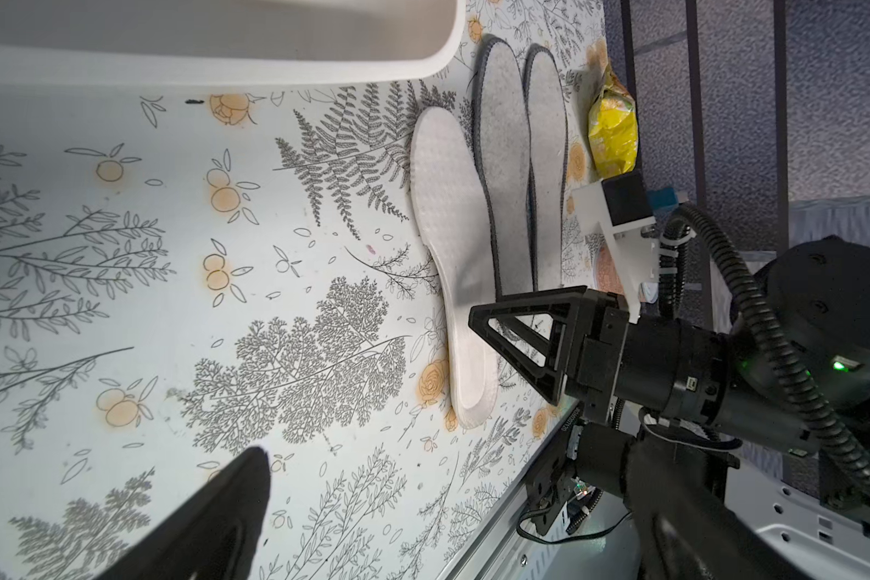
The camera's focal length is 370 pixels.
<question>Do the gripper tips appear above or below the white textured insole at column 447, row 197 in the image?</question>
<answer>The gripper tips appear below the white textured insole at column 447, row 197 in the image.</answer>
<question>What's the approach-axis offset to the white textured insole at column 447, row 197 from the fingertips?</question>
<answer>Depth-wise, along the approach, the white textured insole at column 447, row 197 lies in front of the fingers by 21.1cm.</answer>
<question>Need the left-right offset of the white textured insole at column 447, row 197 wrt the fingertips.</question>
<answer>The side offset from the fingertips to the white textured insole at column 447, row 197 works out to 0.3cm right.</answer>
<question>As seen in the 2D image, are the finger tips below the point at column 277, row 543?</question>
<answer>No.</answer>
